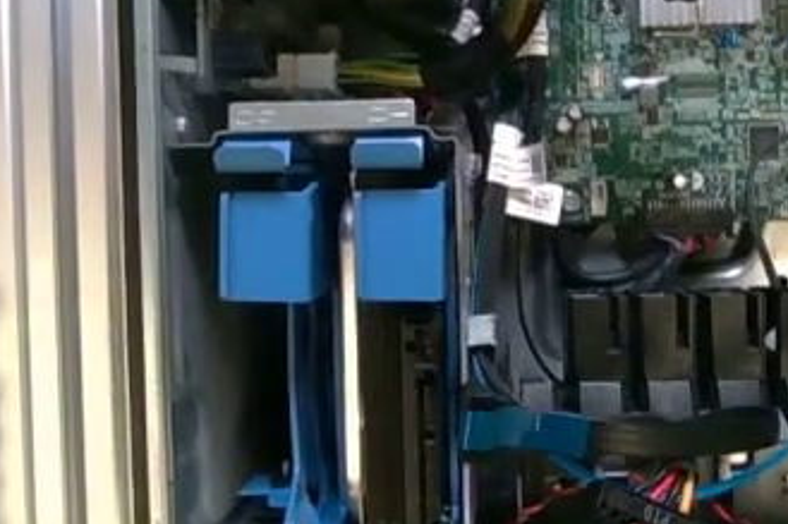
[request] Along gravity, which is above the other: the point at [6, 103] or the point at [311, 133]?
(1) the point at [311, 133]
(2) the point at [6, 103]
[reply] 1
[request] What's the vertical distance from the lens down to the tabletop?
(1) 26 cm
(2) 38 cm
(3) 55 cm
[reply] 2
